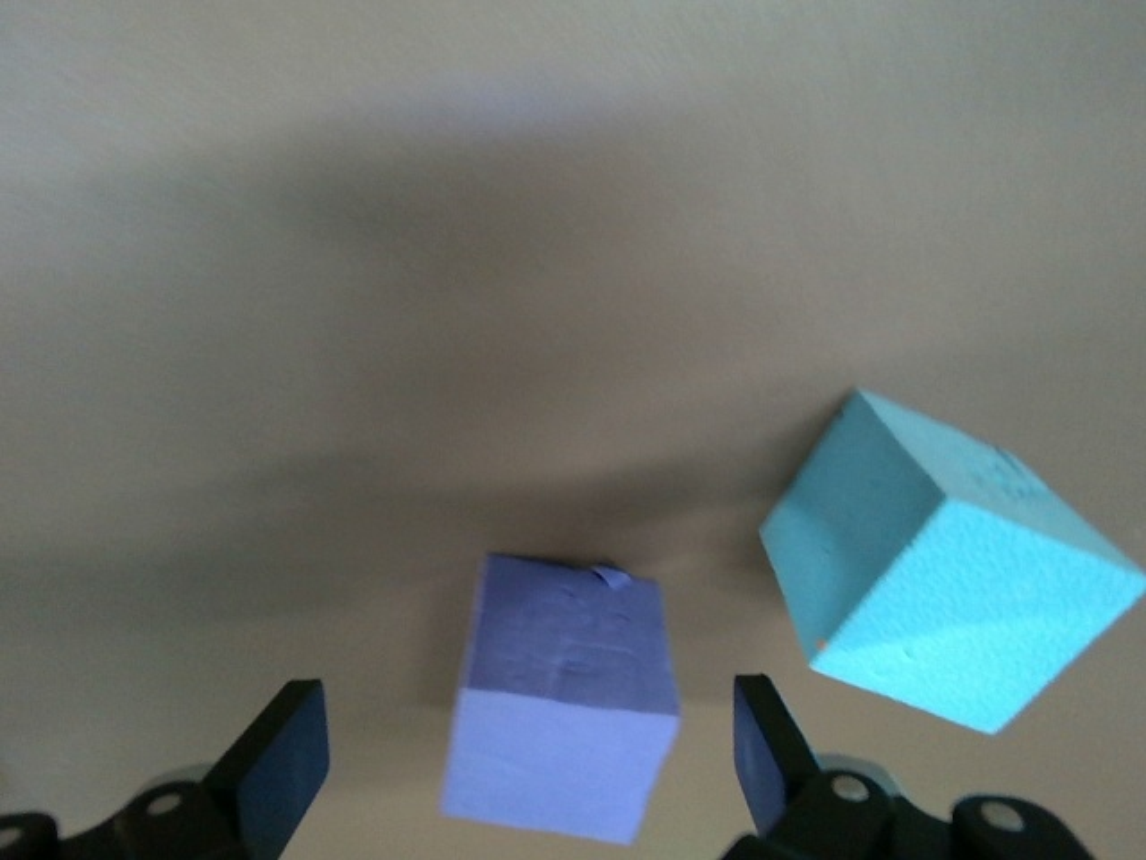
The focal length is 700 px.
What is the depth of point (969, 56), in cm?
16.4
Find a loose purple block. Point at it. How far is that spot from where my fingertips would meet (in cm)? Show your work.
Where the fingertips would meet: at (531, 685), depth ≈ 16.4 cm
Loose purple block: at (564, 719), depth ≈ 19.1 cm
Forward = object depth - fingertip depth = 19.1 - 16.4 = 2.7 cm
Right of the fingertips ≈ 0.7 cm
Down from the fingertips ≈ 1.9 cm
Distance = √(forward² + right² + down²) = √(2.7² + 0.7² + 1.9²) = 3.4 cm
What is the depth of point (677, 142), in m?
0.17
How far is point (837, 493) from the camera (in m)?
0.19
